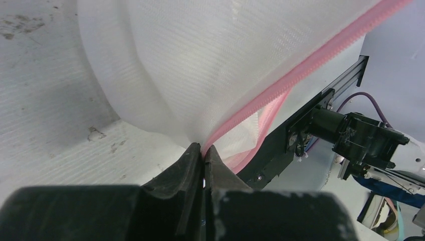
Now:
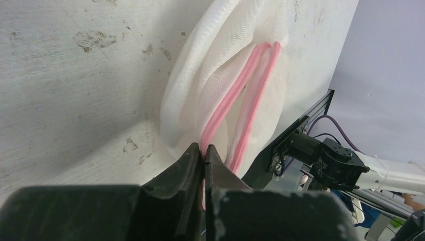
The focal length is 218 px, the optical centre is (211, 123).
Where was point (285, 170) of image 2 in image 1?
[310, 150]
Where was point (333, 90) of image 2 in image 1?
[366, 56]
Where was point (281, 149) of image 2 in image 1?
[299, 128]
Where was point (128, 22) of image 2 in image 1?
[54, 1]
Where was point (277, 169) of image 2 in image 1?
[298, 149]
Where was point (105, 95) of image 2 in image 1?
[49, 84]
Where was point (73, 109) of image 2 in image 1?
[13, 101]
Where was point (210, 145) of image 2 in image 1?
moved
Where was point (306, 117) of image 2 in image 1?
[331, 90]
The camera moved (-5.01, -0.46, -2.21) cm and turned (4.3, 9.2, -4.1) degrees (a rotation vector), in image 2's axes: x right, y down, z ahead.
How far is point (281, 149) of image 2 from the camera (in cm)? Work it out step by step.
Same point in image 1: (299, 128)
Lens distortion: small
Without the rotation = (299, 128) rotated by (-4.3, -9.2, 4.1) degrees = (260, 149)
Disparity in x = 260 - 281 = -21 px
Pixels from centre = 260 - 211 = 49 px
Depth = (focal length * move right - pixels from centre * move ahead) / disparity = (218 * (-5.01) - 49 * (-2.21)) / (-21) = (-1092.18 - (-108.29)) / (-21) = -983.89 / (-21) = 46.9 cm
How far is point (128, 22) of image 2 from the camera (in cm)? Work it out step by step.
Same point in image 1: (54, 1)
Lens distortion: small
Without the rotation = (54, 1) rotated by (-4.3, -9.2, 4.1) degrees = (12, -6)
Disparity in x = 12 - 128 = -116 px
Pixels from centre = 12 - 211 = -199 px
Depth = (focal length * move right - pixels from centre * move ahead) / disparity = (218 * (-5.01) - (-199) * (-2.21)) / (-116) = (-1092.18 - 439.79) / (-116) = -1531.97 / (-116) = 13.2 cm
